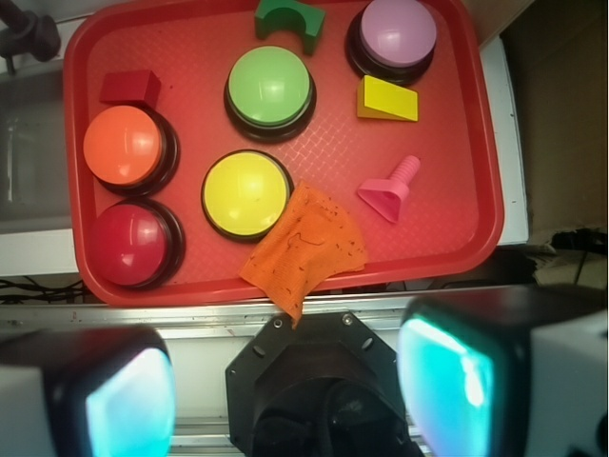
[INFO] real distance the spot at (476, 70) to the whole tray seen at (190, 57): 28.7cm
[INFO] the whole tray seen at (190, 57) camera range: 30.9cm
[INFO] depth of the spot at (466, 74): 30.5cm
